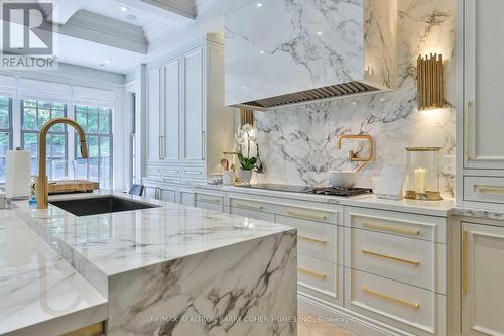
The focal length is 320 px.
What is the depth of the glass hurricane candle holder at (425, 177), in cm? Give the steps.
Opposite edges: (422, 147), (422, 199)
Physical size ≈ 36.0 cm
Apparent size = 199 − 147 = 52 px
Distance from the camera = focal length × physical size / apparent size = 320 × 36.0 / 52 = 221.5 cm
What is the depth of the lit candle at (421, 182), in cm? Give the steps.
Opposite edges: (420, 167), (420, 193)
Physical size ≈ 17.5 cm
Apparent size = 193 − 167 = 26 px
Distance from the camera = focal length × physical size / apparent size = 320 × 17.5 / 26 = 215.4 cm
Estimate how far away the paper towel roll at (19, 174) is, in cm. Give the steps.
Opposite edges: (18, 149), (18, 198)
Physical size ≈ 28.2 cm
Apparent size = 198 − 149 = 49 px
Distance from the camera = focal length × physical size / apparent size = 320 × 28.2 / 49 = 184.2 cm
